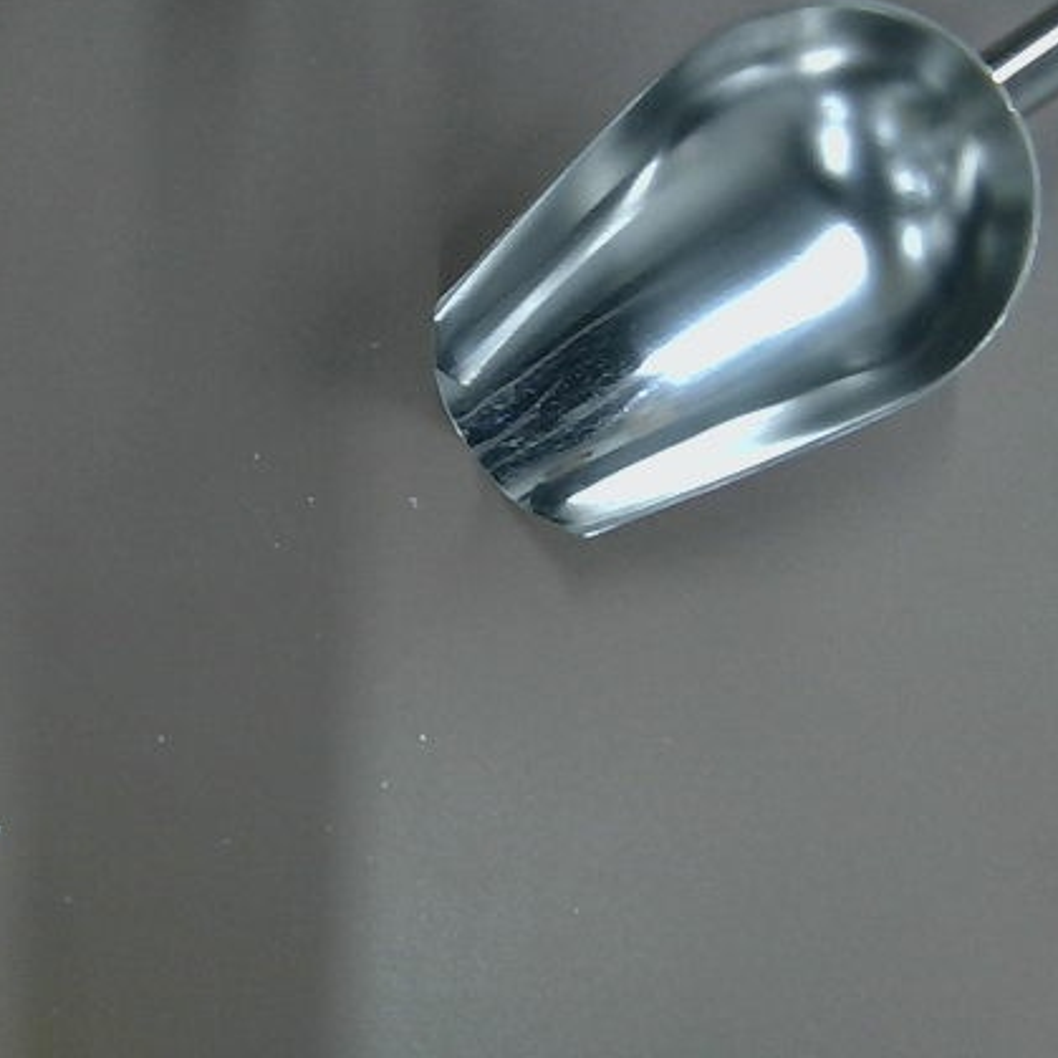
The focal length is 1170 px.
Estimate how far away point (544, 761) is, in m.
0.311
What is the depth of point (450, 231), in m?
0.312
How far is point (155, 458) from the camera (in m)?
0.313
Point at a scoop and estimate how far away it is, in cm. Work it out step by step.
Location: (791, 238)
Edge pixels: (801, 9), (952, 373)
Size in the image = sqrt((952 - 801)^2 + (373 - 9)^2) = 394 px
Real size ≈ 9.3 cm
Distance from the camera = focal length * real size / size in the image = 1170 * 9.3 / 394 = 27.6 cm
